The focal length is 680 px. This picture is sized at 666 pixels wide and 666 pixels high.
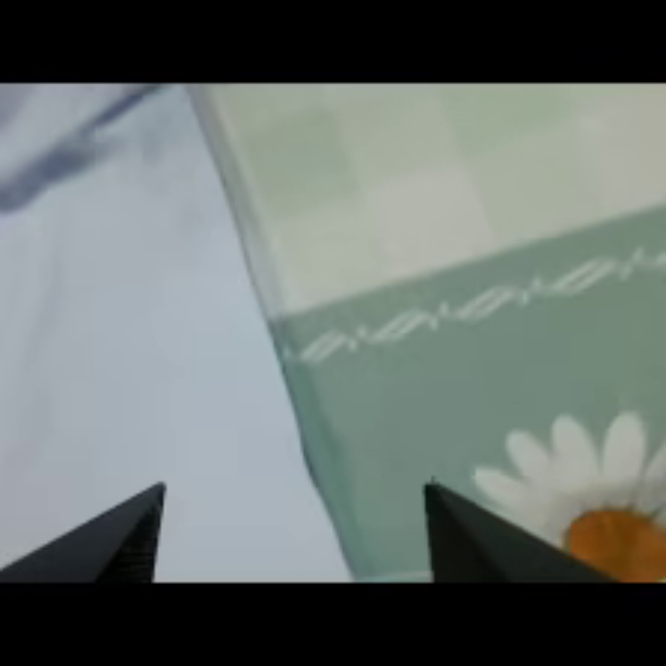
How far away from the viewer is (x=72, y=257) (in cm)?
34.6

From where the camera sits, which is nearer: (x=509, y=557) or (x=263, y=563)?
(x=509, y=557)

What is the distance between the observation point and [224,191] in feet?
1.01

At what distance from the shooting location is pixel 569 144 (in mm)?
257

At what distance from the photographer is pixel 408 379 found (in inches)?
11.77

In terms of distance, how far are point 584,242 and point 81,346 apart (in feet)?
0.81

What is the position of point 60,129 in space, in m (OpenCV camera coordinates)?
(-0.109, -0.115, 0.327)

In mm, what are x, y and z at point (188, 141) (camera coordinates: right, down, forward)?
(-45, -103, 308)

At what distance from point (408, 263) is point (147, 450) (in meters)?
0.17

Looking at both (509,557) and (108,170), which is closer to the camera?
(509,557)

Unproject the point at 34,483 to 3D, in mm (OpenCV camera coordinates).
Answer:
(-146, 65, 391)

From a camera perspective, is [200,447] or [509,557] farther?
[200,447]

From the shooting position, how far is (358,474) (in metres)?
0.32

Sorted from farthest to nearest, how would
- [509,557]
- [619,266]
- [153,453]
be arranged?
[153,453] > [619,266] > [509,557]

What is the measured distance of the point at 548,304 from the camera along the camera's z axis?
0.27m

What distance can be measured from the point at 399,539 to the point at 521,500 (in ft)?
0.19

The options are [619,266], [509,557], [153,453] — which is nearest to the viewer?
[509,557]

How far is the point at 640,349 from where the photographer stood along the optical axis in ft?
0.86

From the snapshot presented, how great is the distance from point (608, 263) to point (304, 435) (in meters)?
0.15

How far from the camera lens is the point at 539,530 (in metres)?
0.29

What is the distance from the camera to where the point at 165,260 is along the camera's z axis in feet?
1.08

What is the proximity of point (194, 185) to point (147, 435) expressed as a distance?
131 mm

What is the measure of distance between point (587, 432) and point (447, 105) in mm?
142
